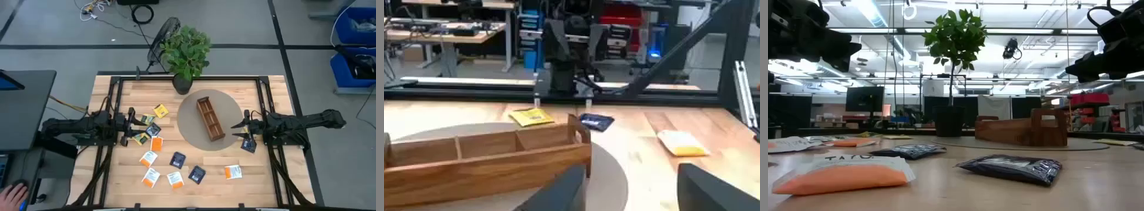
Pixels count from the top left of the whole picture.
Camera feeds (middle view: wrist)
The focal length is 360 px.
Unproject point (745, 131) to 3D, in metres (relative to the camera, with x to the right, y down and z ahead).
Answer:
(0.328, 0.049, 0.648)

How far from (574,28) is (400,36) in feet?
5.163

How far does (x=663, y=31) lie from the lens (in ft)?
12.582

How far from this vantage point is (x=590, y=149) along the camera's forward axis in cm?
45.8

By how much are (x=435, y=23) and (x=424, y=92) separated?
4.905ft

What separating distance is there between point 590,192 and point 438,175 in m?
0.175

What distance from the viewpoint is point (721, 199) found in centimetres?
7.5

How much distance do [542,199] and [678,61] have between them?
2.336 feet

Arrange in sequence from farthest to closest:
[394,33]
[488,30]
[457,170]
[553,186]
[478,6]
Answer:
[478,6] → [488,30] → [394,33] → [457,170] → [553,186]

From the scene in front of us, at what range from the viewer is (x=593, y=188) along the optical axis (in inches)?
17.59

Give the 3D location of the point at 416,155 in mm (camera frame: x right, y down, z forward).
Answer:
(-191, 62, 454)

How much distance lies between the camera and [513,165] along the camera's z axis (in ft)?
1.398

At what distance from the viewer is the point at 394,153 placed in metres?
0.445

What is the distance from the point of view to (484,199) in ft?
1.375

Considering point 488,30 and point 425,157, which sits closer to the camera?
point 425,157

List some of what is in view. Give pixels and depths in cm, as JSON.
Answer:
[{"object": "tray", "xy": [478, 166], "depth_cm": 41.1}]

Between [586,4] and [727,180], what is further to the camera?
[586,4]

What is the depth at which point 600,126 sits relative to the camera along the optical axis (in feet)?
2.113
